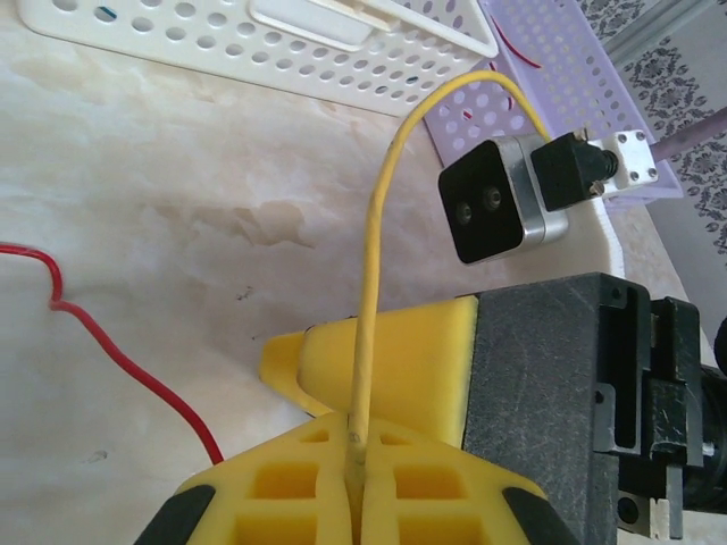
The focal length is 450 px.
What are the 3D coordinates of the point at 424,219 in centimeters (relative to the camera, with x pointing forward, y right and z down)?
(30.5, 4.6, -3.8)

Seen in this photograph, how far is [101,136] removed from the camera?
0.633 ft

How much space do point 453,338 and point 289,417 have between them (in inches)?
4.92

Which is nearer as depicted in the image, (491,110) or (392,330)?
(392,330)

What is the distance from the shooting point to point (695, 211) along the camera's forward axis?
2.087 feet

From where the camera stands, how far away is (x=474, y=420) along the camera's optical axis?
0.085 metres

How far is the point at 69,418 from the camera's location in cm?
14.7

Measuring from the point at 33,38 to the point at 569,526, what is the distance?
26.0 cm

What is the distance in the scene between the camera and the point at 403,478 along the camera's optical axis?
70 millimetres

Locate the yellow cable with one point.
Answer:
(368, 295)

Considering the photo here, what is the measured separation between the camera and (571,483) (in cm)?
8.7

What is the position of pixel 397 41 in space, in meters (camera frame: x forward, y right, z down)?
(0.246, 0.023, -0.130)

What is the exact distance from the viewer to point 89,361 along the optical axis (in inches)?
6.18

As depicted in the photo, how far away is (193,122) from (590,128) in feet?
1.409

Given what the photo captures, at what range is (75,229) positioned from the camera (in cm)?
17.2

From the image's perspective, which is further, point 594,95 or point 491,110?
point 594,95

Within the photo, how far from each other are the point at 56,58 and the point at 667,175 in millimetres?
492

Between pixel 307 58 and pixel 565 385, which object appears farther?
pixel 307 58
